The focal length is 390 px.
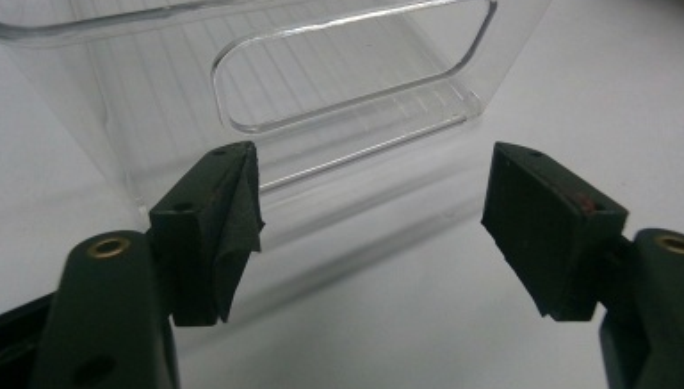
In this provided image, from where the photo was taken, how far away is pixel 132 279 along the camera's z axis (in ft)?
0.212

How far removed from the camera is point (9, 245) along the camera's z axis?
12.7 centimetres

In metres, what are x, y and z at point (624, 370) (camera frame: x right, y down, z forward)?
(0.048, 0.030, 0.063)

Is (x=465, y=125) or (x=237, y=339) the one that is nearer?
(x=237, y=339)

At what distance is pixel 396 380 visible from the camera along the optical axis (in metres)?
0.120

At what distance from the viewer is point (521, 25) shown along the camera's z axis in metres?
0.216

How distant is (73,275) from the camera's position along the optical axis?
0.215 ft

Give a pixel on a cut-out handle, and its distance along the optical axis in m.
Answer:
[351,56], 0.190 m

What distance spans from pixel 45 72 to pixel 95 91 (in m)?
0.098

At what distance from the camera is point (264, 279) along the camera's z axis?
132mm

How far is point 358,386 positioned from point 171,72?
0.148 m

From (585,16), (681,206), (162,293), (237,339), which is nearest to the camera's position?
(162,293)

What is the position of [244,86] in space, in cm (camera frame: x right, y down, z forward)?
(-4.3, -4.8, 17.2)

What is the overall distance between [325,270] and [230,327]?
35 millimetres

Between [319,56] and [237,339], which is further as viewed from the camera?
[319,56]

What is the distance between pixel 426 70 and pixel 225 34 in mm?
100

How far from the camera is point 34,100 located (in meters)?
0.156

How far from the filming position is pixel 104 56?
17.1 centimetres
